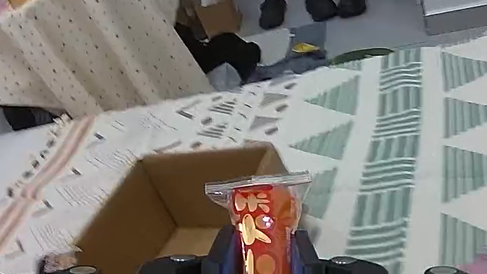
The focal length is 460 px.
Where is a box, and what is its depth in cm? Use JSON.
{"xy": [219, 16], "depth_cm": 210.6}
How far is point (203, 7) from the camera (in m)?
2.11
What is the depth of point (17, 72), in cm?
91.7
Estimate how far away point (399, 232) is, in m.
0.37
